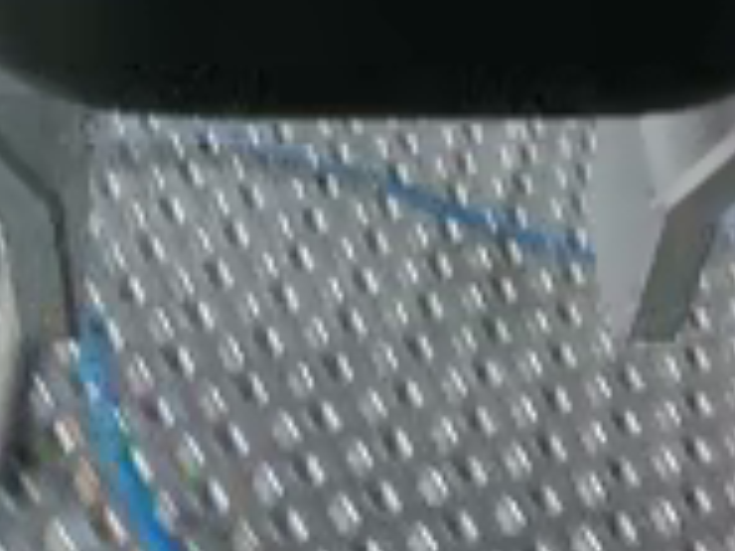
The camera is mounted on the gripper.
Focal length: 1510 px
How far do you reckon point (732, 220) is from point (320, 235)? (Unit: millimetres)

About 156 millimetres.

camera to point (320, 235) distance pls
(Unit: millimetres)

About 451 millimetres.

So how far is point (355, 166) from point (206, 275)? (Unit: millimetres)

About 83 millimetres.

